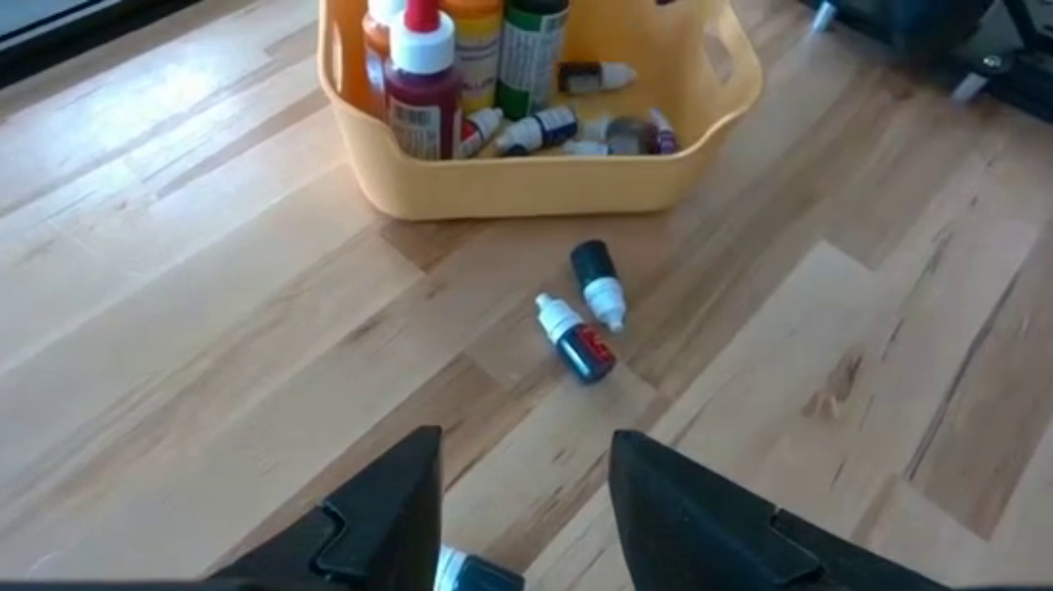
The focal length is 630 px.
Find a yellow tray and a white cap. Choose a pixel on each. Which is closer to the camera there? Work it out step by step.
Yellow tray: pixel (636, 31), depth: about 37.7 cm
White cap: pixel (422, 49), depth: about 26.4 cm
Compare the depths: 26.4 < 37.7
Answer: white cap
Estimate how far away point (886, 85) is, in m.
0.43
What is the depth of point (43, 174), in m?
0.34
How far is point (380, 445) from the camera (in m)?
0.27
